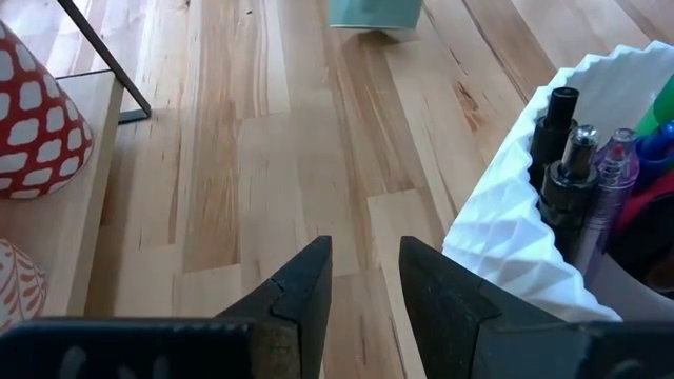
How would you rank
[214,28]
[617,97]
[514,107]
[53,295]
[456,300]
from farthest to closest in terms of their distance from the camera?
[214,28]
[514,107]
[53,295]
[617,97]
[456,300]

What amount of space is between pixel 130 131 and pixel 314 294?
10.80 inches

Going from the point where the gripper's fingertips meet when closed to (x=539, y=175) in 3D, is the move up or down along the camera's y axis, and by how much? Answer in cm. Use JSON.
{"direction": "up", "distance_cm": 2.4}

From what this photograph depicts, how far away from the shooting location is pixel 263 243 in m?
0.225

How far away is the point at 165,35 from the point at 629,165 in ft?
1.229

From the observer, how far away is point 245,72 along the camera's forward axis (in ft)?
0.984

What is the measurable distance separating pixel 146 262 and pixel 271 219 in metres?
0.086

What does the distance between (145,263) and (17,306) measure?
0.073 metres

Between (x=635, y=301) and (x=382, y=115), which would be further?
(x=382, y=115)

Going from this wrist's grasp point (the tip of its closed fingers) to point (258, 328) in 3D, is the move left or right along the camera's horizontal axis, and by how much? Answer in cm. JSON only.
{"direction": "left", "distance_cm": 1.9}

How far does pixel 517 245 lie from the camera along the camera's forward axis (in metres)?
0.099

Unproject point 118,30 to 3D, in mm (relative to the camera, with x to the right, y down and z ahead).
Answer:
(-221, -163, 338)

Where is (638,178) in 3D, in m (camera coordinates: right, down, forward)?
(0.079, -0.004, 0.089)

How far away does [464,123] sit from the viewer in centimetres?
26.0

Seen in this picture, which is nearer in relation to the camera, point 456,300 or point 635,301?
point 456,300

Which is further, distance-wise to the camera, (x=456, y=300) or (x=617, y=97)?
(x=617, y=97)

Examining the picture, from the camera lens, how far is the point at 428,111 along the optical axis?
0.268 meters

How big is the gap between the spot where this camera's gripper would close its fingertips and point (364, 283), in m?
0.106

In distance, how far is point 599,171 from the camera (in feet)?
0.283

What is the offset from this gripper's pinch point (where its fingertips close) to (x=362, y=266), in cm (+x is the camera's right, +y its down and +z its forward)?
(0.5, 2.7, 10.4)

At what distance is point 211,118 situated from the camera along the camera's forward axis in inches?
10.93

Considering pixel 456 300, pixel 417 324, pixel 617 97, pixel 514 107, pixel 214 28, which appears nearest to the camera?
pixel 456 300

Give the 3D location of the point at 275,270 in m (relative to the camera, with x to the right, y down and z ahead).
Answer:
(-0.041, 0.049, 0.216)

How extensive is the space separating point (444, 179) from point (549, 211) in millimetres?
150

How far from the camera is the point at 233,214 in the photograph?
23.6 cm

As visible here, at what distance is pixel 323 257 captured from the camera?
0.088 m

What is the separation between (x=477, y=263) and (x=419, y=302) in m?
0.057
